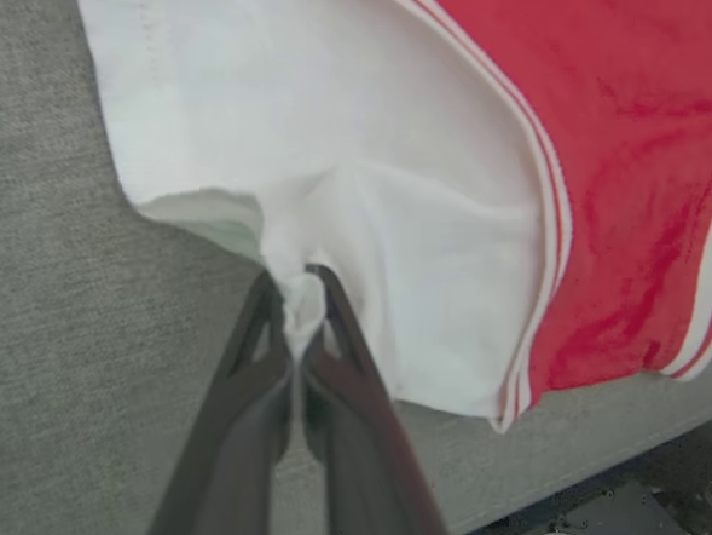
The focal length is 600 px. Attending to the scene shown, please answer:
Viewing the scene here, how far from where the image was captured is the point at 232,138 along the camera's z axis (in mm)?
138

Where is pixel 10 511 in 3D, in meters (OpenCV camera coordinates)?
(-0.081, 0.058, 0.130)

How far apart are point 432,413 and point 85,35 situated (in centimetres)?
13.5

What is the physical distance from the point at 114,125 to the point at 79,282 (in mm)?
37

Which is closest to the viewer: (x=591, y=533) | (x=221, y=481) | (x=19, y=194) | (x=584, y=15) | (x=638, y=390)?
(x=221, y=481)

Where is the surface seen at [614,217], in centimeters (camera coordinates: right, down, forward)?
(7.7, -1.5, 18.8)

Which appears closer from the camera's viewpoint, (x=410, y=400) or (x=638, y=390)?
(x=410, y=400)

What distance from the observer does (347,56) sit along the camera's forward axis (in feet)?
0.487

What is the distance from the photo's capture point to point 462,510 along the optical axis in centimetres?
18.8

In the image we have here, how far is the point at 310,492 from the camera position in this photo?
0.538 feet

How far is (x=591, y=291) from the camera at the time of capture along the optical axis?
7.43 inches

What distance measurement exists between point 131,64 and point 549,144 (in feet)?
0.357

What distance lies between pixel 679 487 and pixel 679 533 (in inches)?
1.80

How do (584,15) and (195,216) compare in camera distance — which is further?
(584,15)

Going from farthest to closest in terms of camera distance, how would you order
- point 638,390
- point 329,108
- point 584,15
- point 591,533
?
point 591,533 → point 638,390 → point 584,15 → point 329,108

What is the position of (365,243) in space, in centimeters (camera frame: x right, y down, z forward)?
(0.2, -0.6, 14.1)

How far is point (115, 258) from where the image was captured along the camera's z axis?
13.3cm

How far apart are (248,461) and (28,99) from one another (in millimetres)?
100

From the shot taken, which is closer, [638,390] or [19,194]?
[19,194]

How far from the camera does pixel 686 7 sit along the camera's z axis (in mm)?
191

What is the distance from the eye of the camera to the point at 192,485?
63 mm

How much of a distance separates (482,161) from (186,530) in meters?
0.128

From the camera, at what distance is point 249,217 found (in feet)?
0.447
